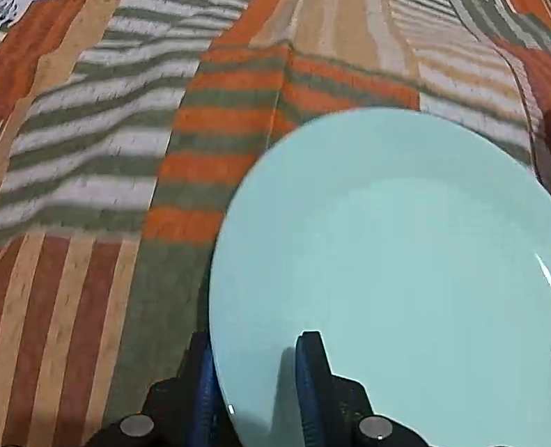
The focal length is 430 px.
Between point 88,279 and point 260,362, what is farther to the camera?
point 88,279

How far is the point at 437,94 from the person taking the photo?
21.5 cm

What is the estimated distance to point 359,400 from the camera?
0.283ft

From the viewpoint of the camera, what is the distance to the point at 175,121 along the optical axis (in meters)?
0.17

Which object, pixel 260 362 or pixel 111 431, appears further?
pixel 260 362

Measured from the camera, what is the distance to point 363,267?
0.15 metres

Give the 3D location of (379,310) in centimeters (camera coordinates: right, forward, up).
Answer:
(3.6, 14.4, -3.0)

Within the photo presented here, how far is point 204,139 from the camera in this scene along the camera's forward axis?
0.17 meters

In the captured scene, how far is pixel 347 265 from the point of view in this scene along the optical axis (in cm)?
14.6

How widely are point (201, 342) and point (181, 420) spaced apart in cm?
3.3

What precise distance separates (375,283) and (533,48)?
1.140 feet

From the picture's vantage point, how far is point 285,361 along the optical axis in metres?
0.12

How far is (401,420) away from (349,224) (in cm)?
7.1

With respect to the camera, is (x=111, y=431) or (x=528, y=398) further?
(x=528, y=398)

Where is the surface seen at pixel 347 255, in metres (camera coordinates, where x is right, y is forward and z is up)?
(0.025, 0.147, -0.011)

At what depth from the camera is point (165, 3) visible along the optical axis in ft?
0.99

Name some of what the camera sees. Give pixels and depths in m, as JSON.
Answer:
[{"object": "patchwork-covered bench", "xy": [120, 134], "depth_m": 0.176}, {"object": "green plate", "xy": [406, 273], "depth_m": 0.153}]

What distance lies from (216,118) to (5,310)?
118mm
